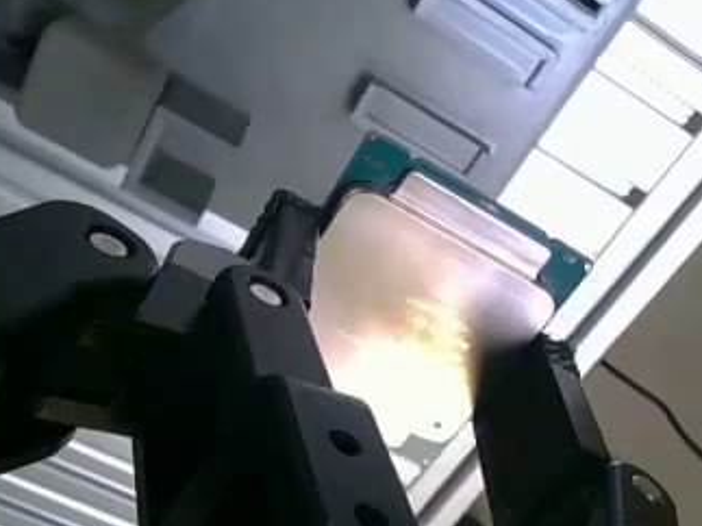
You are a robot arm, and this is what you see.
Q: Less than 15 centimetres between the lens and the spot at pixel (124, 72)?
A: No
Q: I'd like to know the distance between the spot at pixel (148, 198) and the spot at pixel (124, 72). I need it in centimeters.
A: 12.7
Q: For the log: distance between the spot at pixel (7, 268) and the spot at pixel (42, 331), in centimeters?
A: 0.8
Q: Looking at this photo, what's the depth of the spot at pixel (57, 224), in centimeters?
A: 10.6
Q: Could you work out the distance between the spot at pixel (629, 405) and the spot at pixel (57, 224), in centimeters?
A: 142.4
